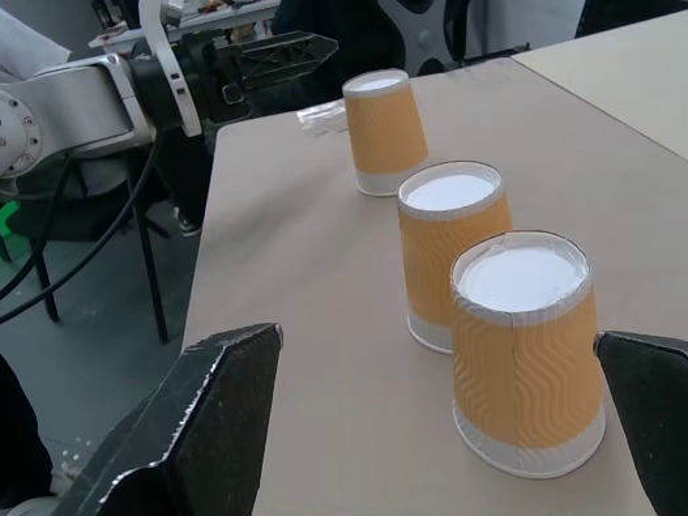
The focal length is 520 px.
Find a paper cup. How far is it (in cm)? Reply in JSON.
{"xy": [529, 384], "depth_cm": 19.2}
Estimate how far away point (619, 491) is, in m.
0.210
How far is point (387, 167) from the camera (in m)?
0.432
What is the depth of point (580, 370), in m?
0.194
